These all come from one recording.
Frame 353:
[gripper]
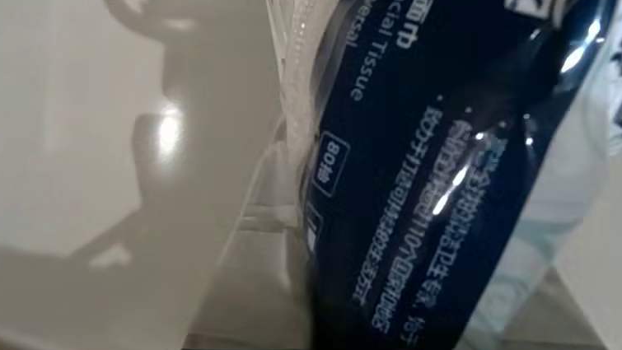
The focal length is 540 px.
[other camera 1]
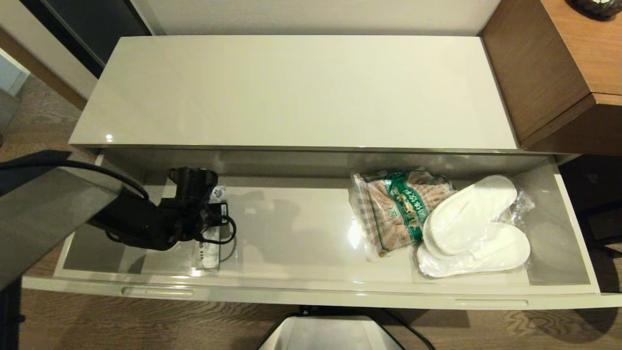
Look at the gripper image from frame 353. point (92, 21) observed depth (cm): 19.2
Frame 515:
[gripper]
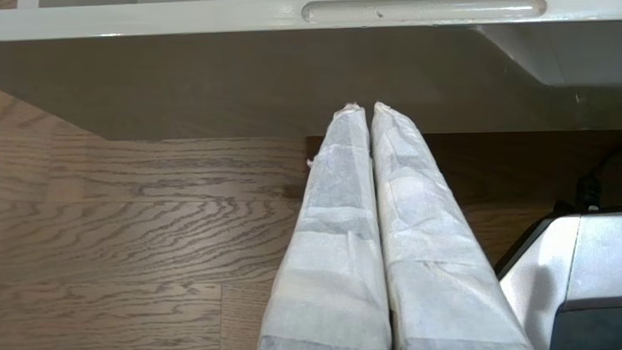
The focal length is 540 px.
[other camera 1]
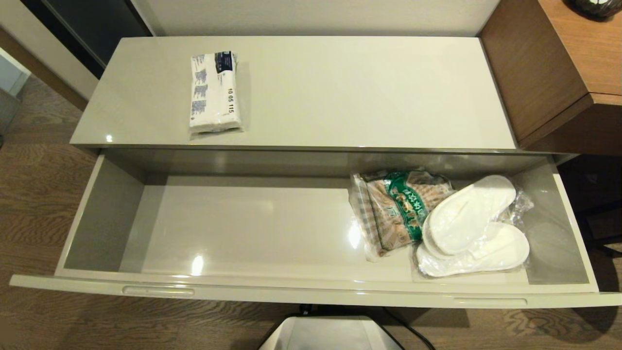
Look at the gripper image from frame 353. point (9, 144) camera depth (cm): 22.0
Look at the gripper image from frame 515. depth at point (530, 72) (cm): 32.8
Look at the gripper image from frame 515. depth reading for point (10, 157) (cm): 93.9
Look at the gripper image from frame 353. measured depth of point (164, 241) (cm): 22.1
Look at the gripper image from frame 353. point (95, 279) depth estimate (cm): 23.7
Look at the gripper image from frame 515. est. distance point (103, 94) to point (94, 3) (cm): 10.9
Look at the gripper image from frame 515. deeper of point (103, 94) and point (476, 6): point (103, 94)
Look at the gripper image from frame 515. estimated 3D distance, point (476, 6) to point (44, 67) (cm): 25.4
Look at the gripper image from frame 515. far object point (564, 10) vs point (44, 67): point (44, 67)
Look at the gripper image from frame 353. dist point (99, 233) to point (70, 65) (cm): 7.1
